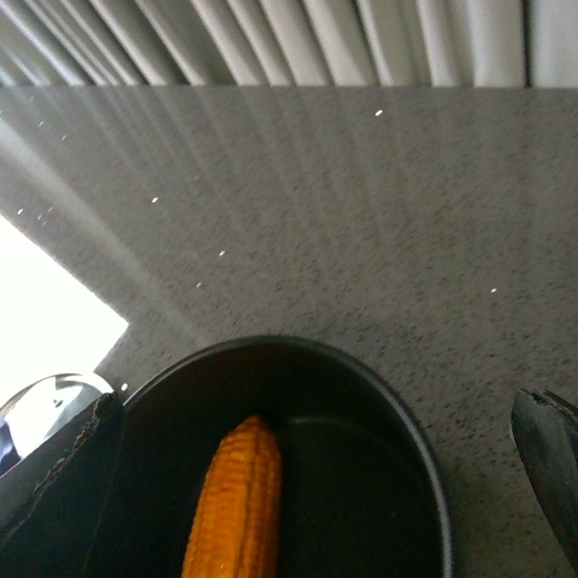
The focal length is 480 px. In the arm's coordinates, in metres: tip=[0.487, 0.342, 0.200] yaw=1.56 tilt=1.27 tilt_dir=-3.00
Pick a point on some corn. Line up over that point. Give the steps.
Corn: at (233, 538)
Where the gripper would land: (444, 575)
Gap right in the picture ~ -0.095 m
Gap up in the picture ~ 0.016 m
Picture right, in the arm's axes = (cos(yaw), sin(yaw)) = (cos(1.56), sin(1.56)) = (0.011, 1.000)
Picture up, in the arm's axes = (-sin(yaw), cos(yaw)) = (-1.000, 0.011)
Move = gap right * picture right + gap up * picture up = -0.095 * (0.011, 1.000) + 0.016 * (-1.000, 0.011) = (-0.017, -0.095) m
New position = tip + move = (0.487, 0.342) + (-0.017, -0.095) = (0.470, 0.247) m
Length of the move = sqrt((-0.017)**2 + (-0.095)**2) = 0.097 m
Lined up already (within 0.02 m)? 0.097 >= 0.02, so no
